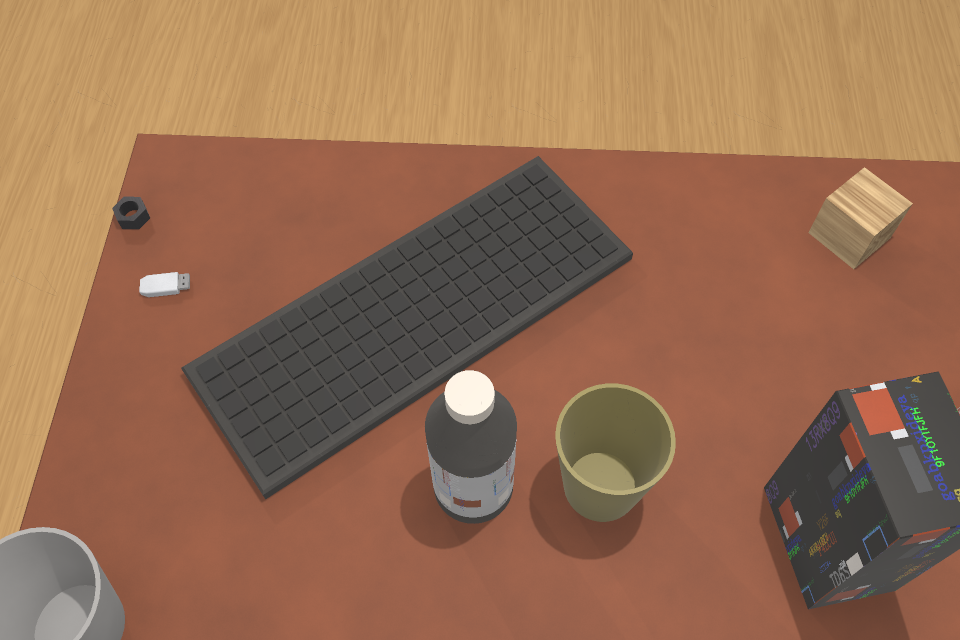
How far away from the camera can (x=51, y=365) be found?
1445mm

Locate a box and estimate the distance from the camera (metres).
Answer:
(871, 490), 0.536 metres

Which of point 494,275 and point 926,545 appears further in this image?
point 494,275

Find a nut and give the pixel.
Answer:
(130, 206)

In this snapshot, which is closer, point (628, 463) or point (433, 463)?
point (433, 463)

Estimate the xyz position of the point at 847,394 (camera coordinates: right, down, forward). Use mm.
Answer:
(216, 44, 556)

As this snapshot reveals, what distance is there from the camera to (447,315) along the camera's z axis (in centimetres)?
76.2

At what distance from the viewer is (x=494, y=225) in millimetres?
805

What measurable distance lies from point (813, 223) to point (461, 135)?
94.4 cm

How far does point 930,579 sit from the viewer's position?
2.203ft

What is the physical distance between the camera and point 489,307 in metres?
0.769

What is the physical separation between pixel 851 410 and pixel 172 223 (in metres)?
0.578

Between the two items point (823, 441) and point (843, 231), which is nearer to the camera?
point (823, 441)

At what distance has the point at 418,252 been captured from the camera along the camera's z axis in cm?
79.2

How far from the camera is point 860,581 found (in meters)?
0.605

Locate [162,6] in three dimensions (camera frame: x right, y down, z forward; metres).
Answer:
(-0.614, -0.607, 1.828)

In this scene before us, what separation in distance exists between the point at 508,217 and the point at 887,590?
409 mm

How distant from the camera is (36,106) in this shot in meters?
1.704

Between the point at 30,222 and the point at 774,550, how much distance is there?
1.356 meters
